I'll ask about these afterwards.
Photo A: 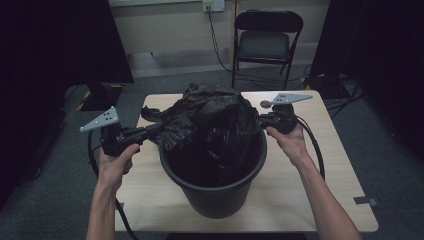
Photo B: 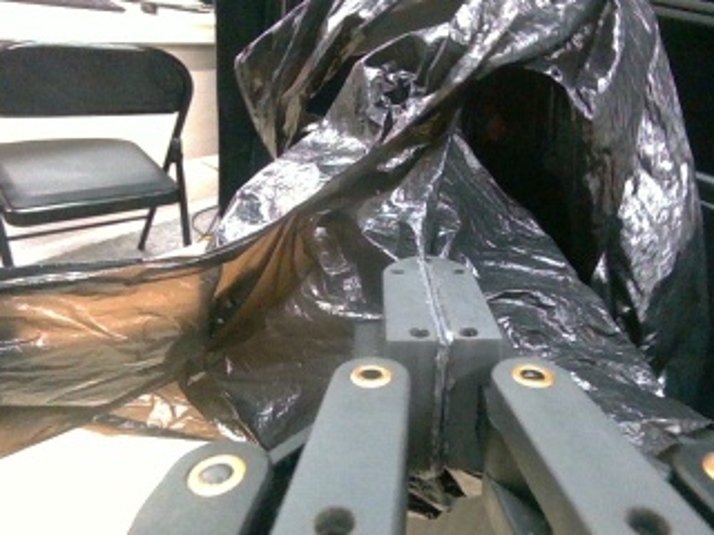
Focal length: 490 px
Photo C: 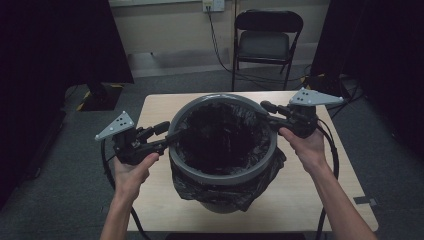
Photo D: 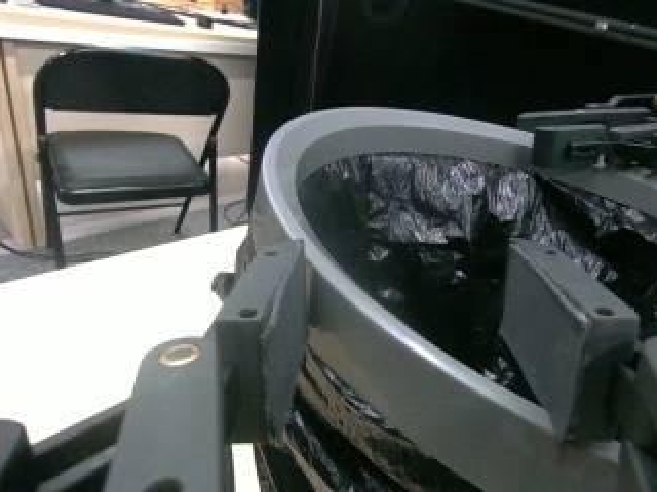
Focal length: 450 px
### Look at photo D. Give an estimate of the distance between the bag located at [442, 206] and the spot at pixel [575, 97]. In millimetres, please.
1090 mm

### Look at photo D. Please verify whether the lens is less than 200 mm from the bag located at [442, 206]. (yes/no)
No

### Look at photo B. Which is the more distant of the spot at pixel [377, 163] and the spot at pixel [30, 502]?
The spot at pixel [30, 502]

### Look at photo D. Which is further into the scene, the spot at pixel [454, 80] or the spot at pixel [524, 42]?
The spot at pixel [454, 80]

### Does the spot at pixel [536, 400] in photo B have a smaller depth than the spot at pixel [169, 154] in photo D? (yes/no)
Yes

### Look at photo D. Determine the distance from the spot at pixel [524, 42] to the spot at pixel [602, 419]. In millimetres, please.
1343 mm

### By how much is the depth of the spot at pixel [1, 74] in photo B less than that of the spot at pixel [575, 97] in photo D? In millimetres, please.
158 mm

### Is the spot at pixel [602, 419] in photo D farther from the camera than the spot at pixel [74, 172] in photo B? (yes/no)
No

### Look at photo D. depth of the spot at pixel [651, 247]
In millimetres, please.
229 mm

